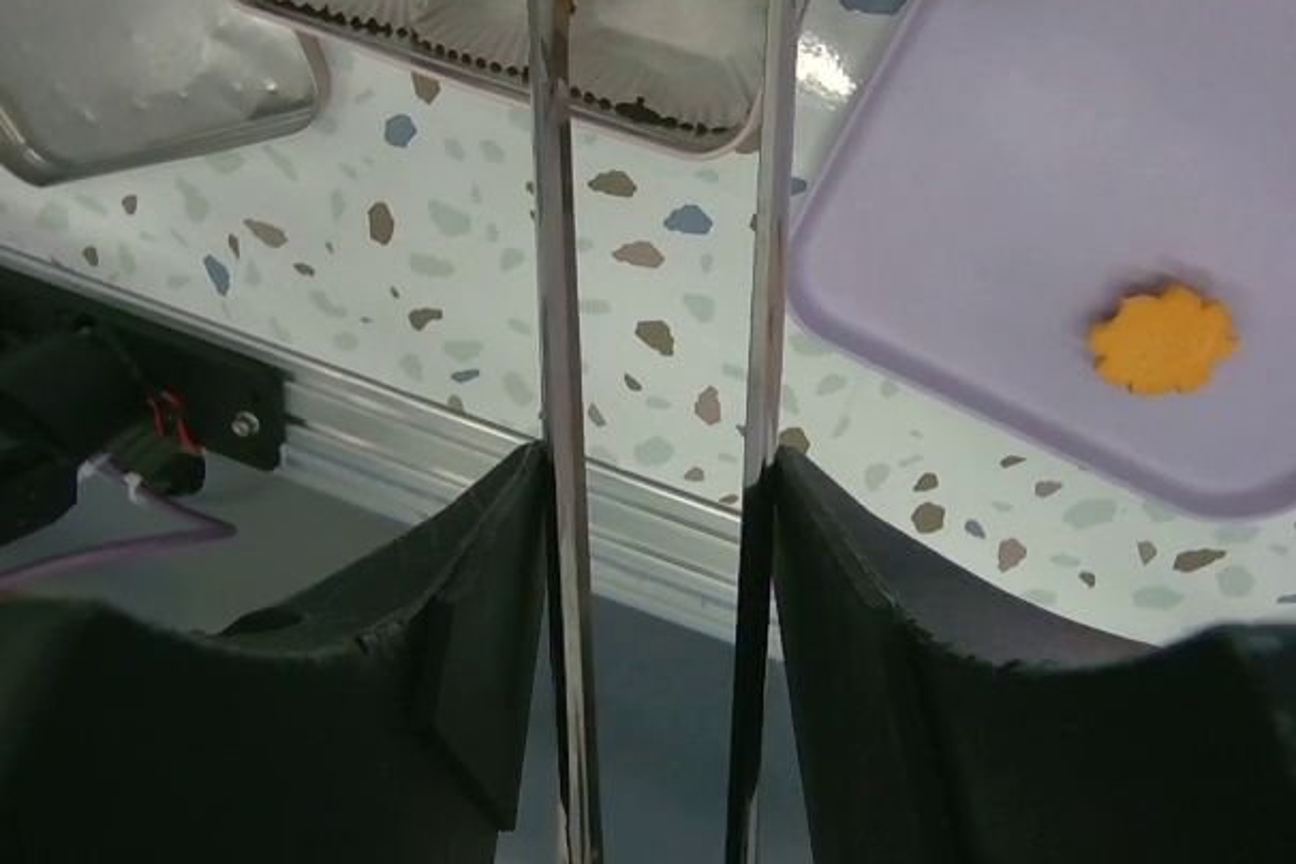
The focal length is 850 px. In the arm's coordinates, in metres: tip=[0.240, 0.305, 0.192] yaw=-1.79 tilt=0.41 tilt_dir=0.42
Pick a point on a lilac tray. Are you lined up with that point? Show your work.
Lilac tray: pixel (1093, 116)
Spot straight below the gripper: (791, 154)
Gap right in the picture ≈ 0.095 m
Gap up in the picture ≈ 0.022 m
Picture right, in the arm's axes = (cos(yaw), sin(yaw)) = (cos(-1.79), sin(-1.79)) = (-0.217, -0.976)
Picture up, in the arm's axes = (-sin(yaw), cos(yaw)) = (0.976, -0.217)
Move = gap right · picture right + gap up · picture up = 0.095 · (-0.217, -0.976) + 0.022 · (0.976, -0.217) = (0.001, -0.097) m
Target = tip + move = (0.240, 0.305) + (0.001, -0.097) = (0.241, 0.208) m
Length of the move = √(0.001² + (-0.097)²) = 0.097 m
Lined up (within 0.02 m)? 0.097 ≥ 0.02, so no
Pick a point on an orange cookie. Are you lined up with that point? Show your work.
Orange cookie: pixel (1160, 345)
Spot straight below the gripper: (791, 154)
Gap right in the picture ≈ 0.134 m
Gap up in the picture ≈ -0.051 m
Picture right, in the arm's axes = (cos(yaw), sin(yaw)) = (cos(-1.79), sin(-1.79)) = (-0.217, -0.976)
Picture up, in the arm's axes = (-sin(yaw), cos(yaw)) = (0.976, -0.217)
Move = gap right · picture right + gap up · picture up = 0.134 · (-0.217, -0.976) + (-0.051) · (0.976, -0.217) = (-0.079, -0.120) m
Target = tip + move = (0.240, 0.305) + (-0.079, -0.120) = (0.161, 0.185) m
Length of the move = √((-0.079)² + (-0.120)²) = 0.144 m
Lined up (within 0.02 m)? 0.144 ≥ 0.02, so no
